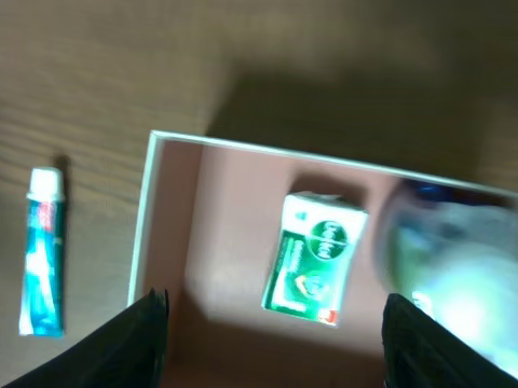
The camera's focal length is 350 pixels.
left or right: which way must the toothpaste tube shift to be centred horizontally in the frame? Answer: Right.
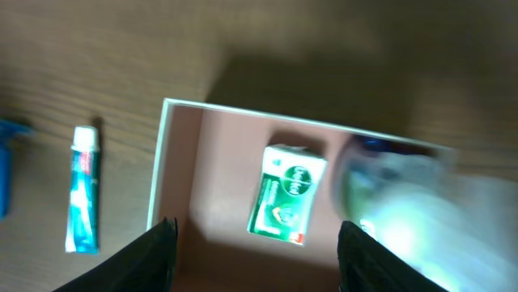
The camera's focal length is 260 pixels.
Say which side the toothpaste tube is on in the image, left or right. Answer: Left.
